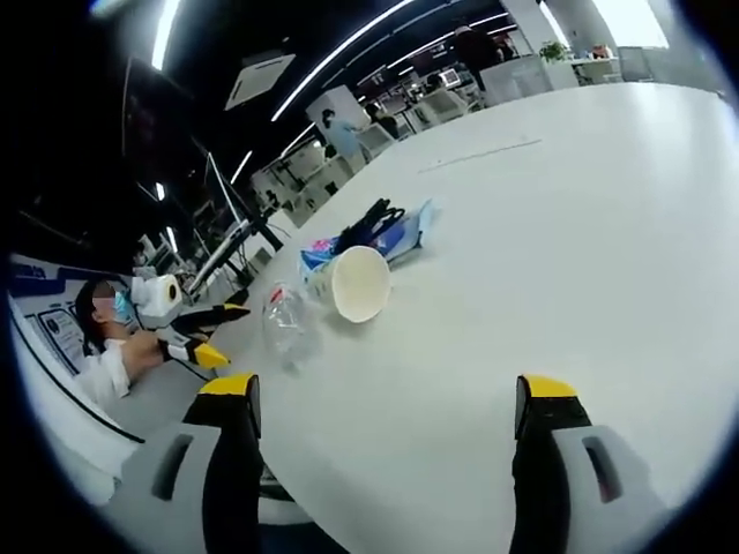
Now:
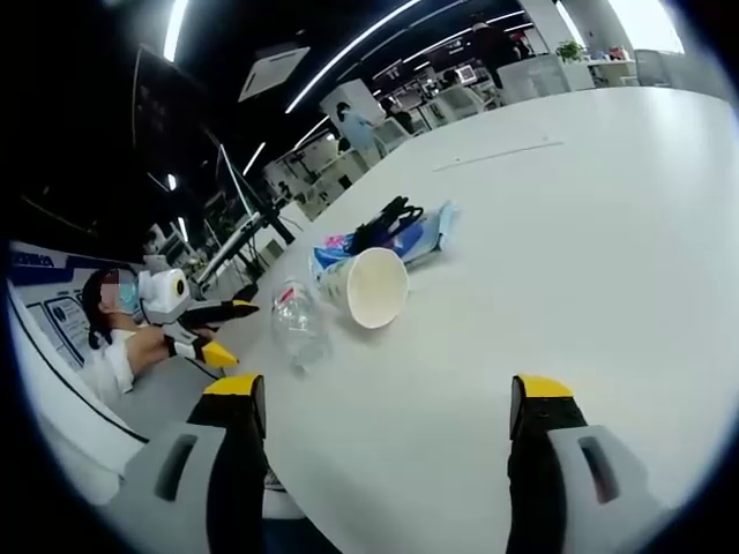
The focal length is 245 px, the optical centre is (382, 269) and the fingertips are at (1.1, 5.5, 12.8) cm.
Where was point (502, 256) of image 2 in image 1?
[481, 250]
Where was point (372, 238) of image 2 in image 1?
[356, 239]
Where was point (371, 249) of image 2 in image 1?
[354, 248]
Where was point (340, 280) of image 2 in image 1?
[326, 277]
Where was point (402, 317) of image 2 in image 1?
[387, 312]
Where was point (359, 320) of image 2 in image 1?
[345, 314]
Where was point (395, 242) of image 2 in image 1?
[378, 242]
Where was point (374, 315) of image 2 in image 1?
[360, 310]
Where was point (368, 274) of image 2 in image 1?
[352, 270]
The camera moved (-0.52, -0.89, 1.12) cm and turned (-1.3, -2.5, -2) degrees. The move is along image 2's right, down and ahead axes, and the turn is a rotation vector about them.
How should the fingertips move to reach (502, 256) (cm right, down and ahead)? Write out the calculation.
Match in image 1: (481, 250)
Lens distortion: small
With the camera's turn undone = (481, 250) rotated by (1.3, 2.5, 2) degrees = (495, 248)
Disparity in y = 248 − 256 = -8 px, too small to triangulate
Depth by eye ≈ 20.8 cm
Right of the camera ≈ 11.2 cm
Down from the camera ≈ -1.1 cm
Offset = (right, down, depth) − fingertips = (11.2, -1.1, 20.8) − (1.1, 5.5, 12.8) = (10.1, -6.6, 8.0) cm
If I closed now, would that point be between the fingertips? no
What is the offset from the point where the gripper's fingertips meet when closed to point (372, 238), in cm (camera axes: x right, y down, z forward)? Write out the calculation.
Match in image 1: (356, 239)
Lens distortion: small
With the camera's turn undone = (356, 239) rotated by (1.3, 2.5, 2) degrees = (368, 233)
Disparity in y = 233 − 238 = -5 px, too small to triangulate
Depth by eye ≈ 31.3 cm
Right of the camera = (x − centre x) × depth / focal length = (372 − 382) × 31.3 / 245 = -1.3 cm
Down from the camera = (y − centre y) × depth / focal length = (238 − 269) × 31.3 / 245 = -4.0 cm
Offset = (right, down, depth) − fingertips = (-1.3, -4.0, 31.3) − (1.1, 5.5, 12.8) = (-2.4, -9.5, 18.5) cm
If I closed now, would that point be between the fingertips? no
